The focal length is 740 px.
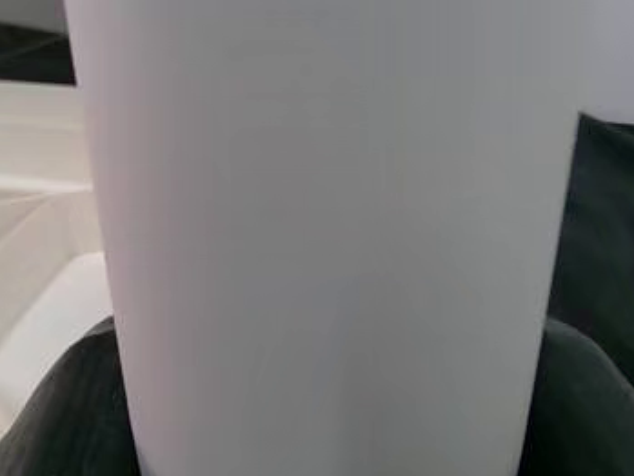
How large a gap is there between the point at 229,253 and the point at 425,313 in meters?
0.01

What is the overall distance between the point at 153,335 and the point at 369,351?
0.02 metres

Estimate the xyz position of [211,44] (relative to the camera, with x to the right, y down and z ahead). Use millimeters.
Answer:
(-7, -13, 51)

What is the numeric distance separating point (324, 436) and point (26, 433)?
27 millimetres

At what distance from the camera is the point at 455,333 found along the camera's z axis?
0.06m

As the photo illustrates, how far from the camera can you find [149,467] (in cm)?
6.2

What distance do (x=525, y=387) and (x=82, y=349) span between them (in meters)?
0.04

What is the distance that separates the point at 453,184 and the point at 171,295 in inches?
0.87

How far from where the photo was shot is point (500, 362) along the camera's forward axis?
59 mm

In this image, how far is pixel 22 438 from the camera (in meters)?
0.06

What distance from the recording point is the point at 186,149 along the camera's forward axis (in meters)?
0.05

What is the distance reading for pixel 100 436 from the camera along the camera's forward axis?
0.06m

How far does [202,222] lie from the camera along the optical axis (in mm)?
53

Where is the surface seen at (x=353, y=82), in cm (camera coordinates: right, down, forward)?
(0.2, -1.0, 5.1)

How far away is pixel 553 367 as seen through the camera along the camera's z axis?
68 millimetres

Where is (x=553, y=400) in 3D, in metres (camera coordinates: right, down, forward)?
(0.020, 0.014, 0.065)

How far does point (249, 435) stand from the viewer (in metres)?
0.06
